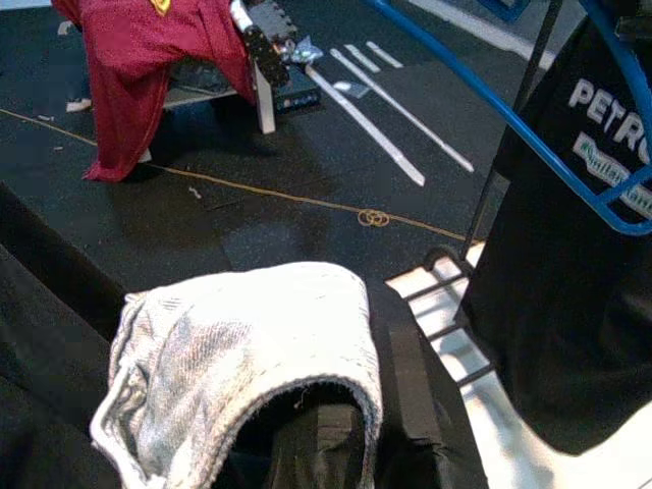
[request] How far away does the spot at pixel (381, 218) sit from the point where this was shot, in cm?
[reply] The spot at pixel (381, 218) sits about 121.9 centimetres away.
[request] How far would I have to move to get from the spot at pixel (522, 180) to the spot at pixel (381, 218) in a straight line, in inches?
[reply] Estimated: 22.4 inches.
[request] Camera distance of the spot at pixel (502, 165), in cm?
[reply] Close to 70.8 centimetres.
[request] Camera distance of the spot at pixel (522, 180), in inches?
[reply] The depth is 26.6 inches.
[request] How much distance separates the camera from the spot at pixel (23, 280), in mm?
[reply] About 263 millimetres from the camera.
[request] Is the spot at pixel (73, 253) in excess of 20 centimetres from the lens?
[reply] Yes.
